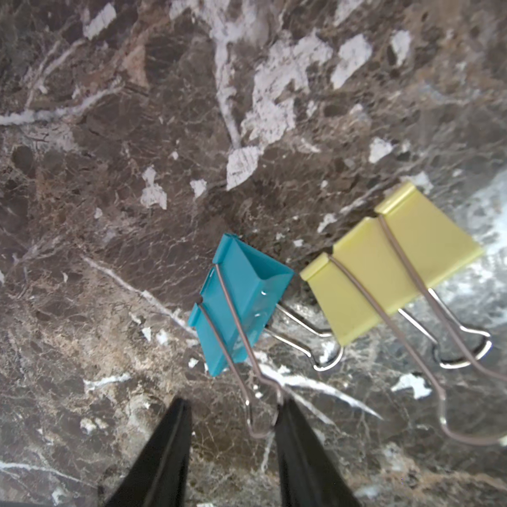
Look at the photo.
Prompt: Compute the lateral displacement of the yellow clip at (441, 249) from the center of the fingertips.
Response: Maybe 6.4 cm to the right.

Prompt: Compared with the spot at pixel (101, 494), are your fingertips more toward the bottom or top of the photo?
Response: The fingertips are nearer the top of the photo than the spot at pixel (101, 494).

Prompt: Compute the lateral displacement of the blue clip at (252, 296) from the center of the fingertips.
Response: Maybe 0.7 cm to the right.

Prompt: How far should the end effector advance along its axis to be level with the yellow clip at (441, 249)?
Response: About 1.6 cm along the axis.

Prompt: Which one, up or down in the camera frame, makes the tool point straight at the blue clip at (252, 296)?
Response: Up in the wrist-cam view.

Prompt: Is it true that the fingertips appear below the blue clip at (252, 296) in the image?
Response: Yes.

